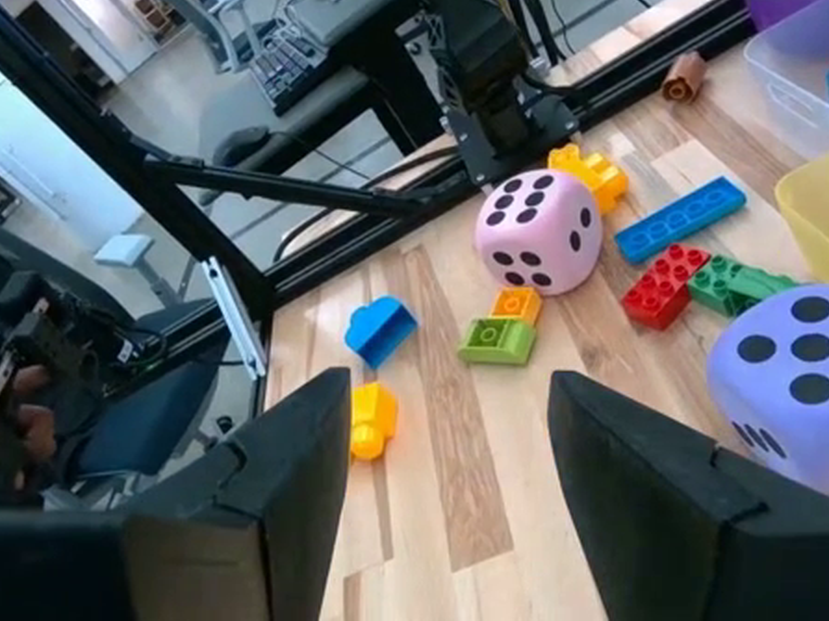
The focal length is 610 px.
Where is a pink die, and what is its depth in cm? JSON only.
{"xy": [540, 228], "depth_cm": 47.0}
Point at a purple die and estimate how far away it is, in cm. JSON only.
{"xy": [813, 377], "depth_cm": 27.6}
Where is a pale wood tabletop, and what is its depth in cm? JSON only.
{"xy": [451, 455], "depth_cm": 46.1}
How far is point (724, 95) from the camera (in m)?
0.56
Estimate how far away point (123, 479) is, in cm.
138.6
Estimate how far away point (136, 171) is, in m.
0.63
